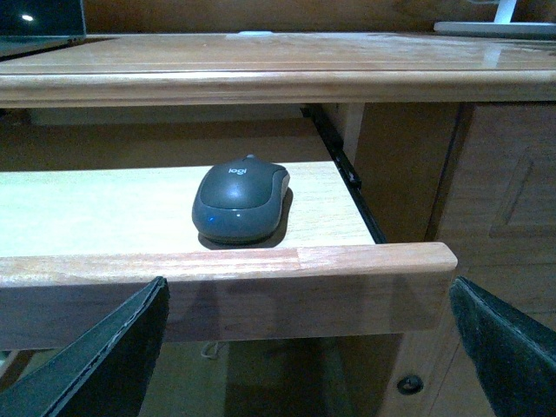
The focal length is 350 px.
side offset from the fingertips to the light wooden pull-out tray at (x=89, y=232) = Left 13.6 cm.
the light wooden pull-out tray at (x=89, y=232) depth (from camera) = 23.4 cm.
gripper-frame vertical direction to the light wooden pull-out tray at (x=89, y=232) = Down.
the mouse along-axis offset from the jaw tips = 12.0 cm.
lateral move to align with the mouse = Left 3.3 cm.
